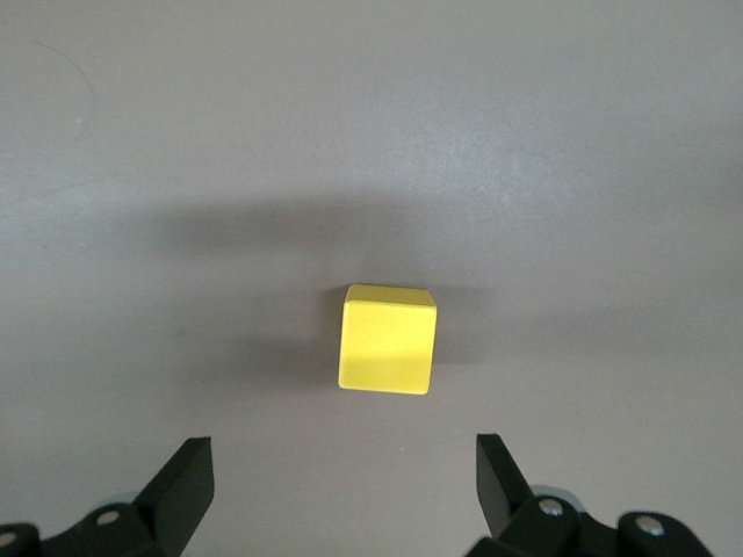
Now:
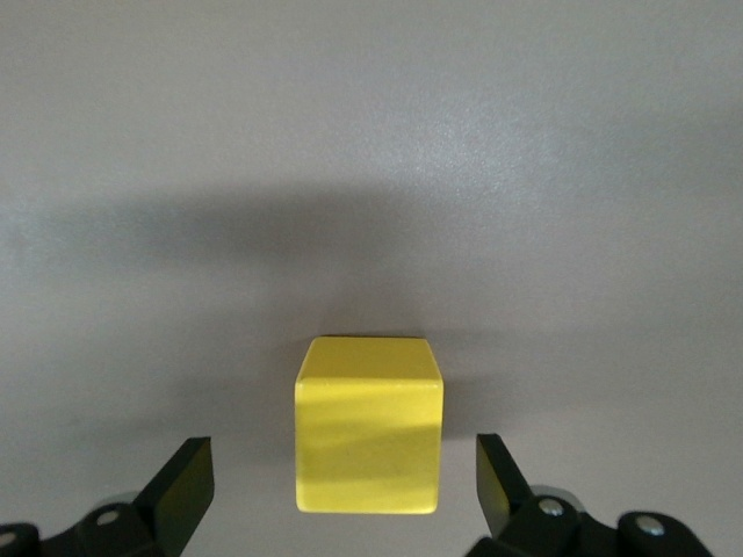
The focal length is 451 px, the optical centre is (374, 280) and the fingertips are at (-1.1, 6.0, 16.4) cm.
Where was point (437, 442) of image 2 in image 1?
[431, 345]
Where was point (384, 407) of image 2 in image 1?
[398, 321]
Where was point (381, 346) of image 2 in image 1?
[396, 290]
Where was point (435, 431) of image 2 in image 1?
[430, 338]
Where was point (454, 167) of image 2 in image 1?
[453, 174]
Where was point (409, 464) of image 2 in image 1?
[412, 360]
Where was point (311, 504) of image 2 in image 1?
[348, 383]
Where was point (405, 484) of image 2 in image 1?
[409, 372]
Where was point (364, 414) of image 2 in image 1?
[385, 325]
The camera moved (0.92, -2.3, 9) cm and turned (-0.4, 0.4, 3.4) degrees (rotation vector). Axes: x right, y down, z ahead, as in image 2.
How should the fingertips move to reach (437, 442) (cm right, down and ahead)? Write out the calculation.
In image 1: (431, 345)
Lens distortion: small
Without the rotation = (431, 345) rotated by (0.4, -0.4, -3.4) degrees = (431, 338)
Disparity in y = 338 - 442 = -104 px
Pixels from centre = 338 - 280 = 58 px
Depth = (focal length * move down - pixels from centre * move ahead) / disparity = (451 * (-2.3) - 58 * 9) / (-104) = (-1037.3 - 522) / (-104) = -1559.3 / (-104) = 15.0 cm
Right of the camera = (x - centre x) * depth / focal length = (437 - 374) * 15.0 / 451 = 2.1 cm
Down from the camera = (y - centre y) * depth / focal length = (442 - 280) * 15.0 / 451 = 5.4 cm
Offset = (right, down, depth) - fingertips = (2.1, 5.4, 15.0) - (-1.1, 6.0, 16.4) = (3.2, -0.6, -1.4) cm
Would closing now pinch that exact spot? maybe
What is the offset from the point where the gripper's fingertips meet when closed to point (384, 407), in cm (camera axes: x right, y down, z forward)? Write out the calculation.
In image 1: (398, 321)
Lens distortion: small
Without the rotation = (398, 321) rotated by (0.4, -0.4, -3.4) degrees = (397, 316)
Disparity in y = 316 - 407 = -91 px
Pixels from centre = 316 - 280 = 36 px
Depth = (focal length * move down - pixels from centre * move ahead) / disparity = (451 * (-2.3) - 36 * 9) / (-91) = (-1037.3 - 324) / (-91) = -1361.3 / (-91) = 15.0 cm
Right of the camera = (x - centre x) * depth / focal length = (384 - 374) * 15.0 / 451 = 0.3 cm
Down from the camera = (y - centre y) * depth / focal length = (407 - 280) * 15.0 / 451 = 4.2 cm
Offset = (right, down, depth) - fingertips = (0.3, 4.2, 15.0) - (-1.1, 6.0, 16.4) = (1.4, -1.8, -1.4) cm
Would closing now pinch that exact spot? no
